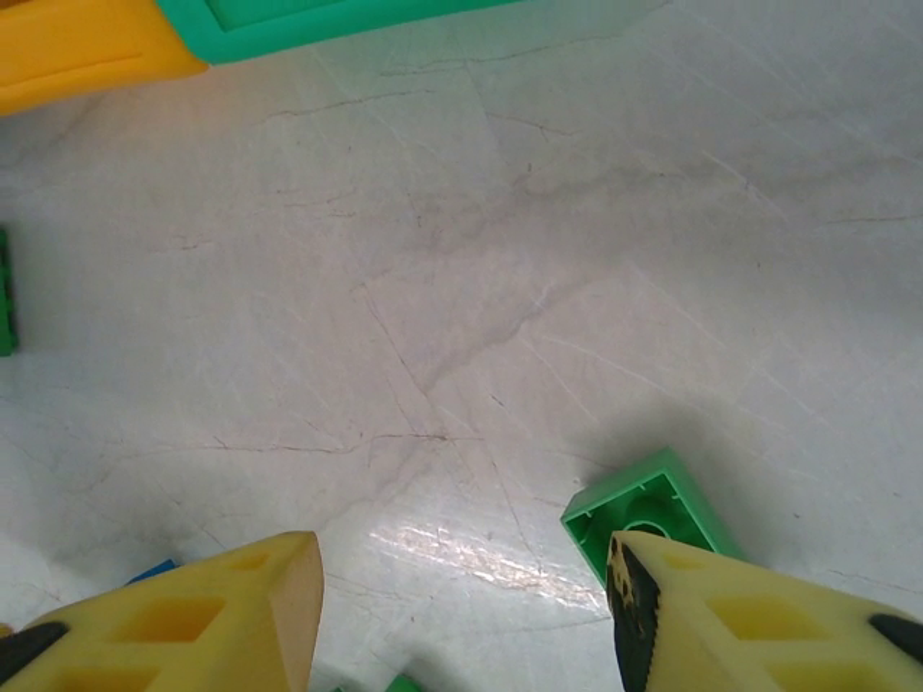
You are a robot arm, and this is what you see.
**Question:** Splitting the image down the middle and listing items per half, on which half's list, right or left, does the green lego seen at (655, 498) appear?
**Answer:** Right

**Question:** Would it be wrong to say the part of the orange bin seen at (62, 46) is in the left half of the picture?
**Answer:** No

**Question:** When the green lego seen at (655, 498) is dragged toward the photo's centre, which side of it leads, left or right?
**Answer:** Left

